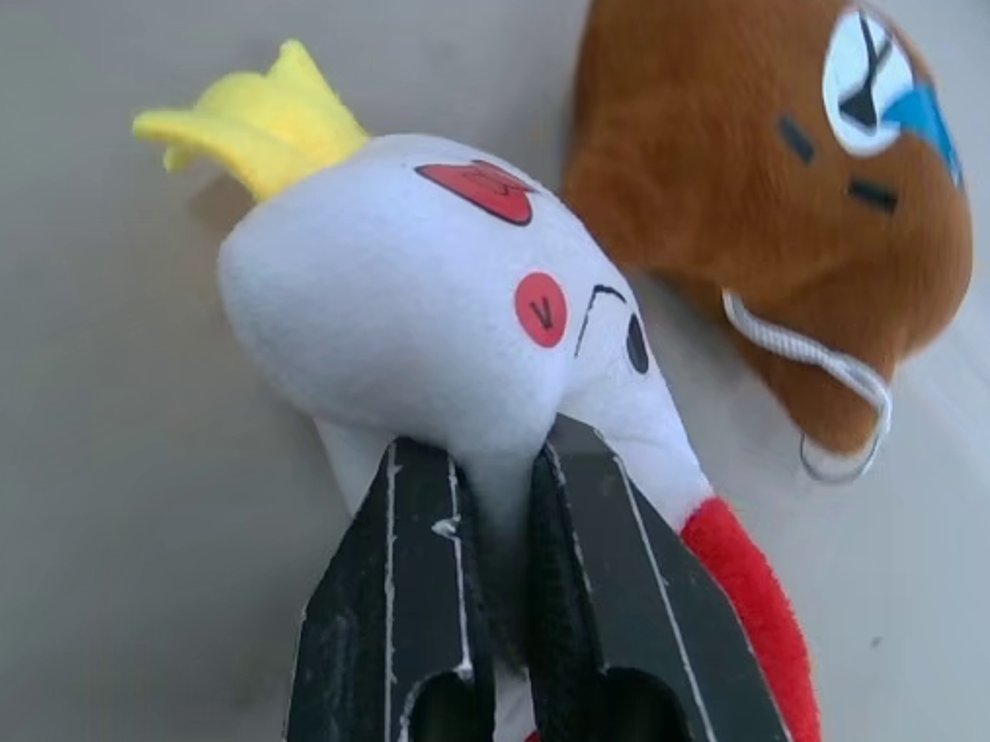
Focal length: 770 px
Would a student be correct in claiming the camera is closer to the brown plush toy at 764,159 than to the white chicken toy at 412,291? no
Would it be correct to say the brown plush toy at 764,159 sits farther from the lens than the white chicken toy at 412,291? yes
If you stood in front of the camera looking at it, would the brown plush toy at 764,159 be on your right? no
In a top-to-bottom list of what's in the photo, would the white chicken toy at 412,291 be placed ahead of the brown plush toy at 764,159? no
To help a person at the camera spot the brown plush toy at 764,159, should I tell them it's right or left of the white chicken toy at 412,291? right
